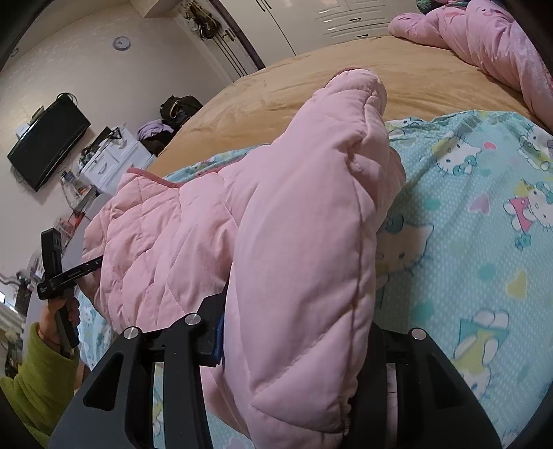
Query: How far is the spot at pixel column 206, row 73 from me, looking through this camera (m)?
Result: Roughly 2.420 metres.
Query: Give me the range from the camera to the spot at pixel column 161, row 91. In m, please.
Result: Approximately 1.862 metres.
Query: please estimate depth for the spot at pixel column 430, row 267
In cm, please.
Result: Depth: 16.2 centimetres.
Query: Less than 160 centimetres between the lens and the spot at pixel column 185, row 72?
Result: no
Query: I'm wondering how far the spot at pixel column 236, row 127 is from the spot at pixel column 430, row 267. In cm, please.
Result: About 61.7 centimetres.
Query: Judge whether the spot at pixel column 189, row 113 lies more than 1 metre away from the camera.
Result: yes
